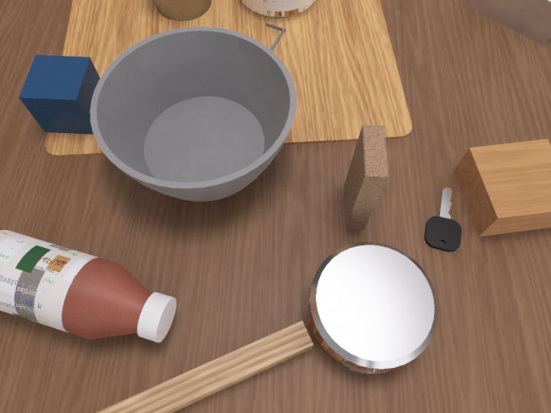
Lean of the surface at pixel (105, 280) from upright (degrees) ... 58
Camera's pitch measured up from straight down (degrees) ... 27
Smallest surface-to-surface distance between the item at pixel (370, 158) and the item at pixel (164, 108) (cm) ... 4.8
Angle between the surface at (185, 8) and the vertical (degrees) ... 4
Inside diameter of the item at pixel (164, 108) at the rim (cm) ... 14.1
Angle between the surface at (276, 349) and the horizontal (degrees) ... 0
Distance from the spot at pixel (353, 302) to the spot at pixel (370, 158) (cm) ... 9.4
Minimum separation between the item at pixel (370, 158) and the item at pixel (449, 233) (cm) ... 4.7
